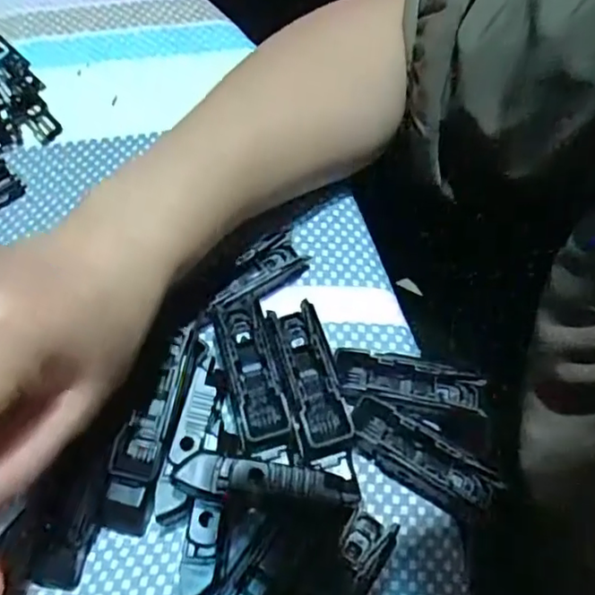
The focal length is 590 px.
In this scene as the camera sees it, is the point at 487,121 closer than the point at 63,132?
Yes

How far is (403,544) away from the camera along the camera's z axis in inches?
9.35

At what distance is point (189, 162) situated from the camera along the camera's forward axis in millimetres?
251

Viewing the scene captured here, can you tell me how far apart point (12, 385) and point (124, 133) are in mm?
205

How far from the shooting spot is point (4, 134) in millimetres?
324

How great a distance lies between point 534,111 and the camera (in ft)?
0.86

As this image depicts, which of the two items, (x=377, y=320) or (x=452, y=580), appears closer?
(x=452, y=580)

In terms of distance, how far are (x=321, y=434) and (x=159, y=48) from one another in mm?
261

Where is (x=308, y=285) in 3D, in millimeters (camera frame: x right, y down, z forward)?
(5, -6, 288)

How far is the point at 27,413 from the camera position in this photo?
0.610ft

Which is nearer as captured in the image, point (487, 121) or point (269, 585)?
point (269, 585)

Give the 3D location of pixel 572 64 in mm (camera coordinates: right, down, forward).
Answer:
(113, -96, 245)

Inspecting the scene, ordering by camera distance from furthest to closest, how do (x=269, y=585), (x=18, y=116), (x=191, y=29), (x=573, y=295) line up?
(x=191, y=29) > (x=18, y=116) > (x=573, y=295) > (x=269, y=585)

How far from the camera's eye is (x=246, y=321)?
10.46 inches

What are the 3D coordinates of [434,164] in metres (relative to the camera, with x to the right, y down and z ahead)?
(0.070, -0.068, 0.302)

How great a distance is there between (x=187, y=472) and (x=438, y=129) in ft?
0.63

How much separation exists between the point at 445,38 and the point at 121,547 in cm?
25.9

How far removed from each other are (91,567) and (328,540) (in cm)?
9.4

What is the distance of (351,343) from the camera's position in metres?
0.28

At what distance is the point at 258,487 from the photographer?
8.31 inches

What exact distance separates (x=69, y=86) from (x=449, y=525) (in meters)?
0.31

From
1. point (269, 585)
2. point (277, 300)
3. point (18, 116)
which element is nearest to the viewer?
point (269, 585)

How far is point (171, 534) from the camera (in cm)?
24.0
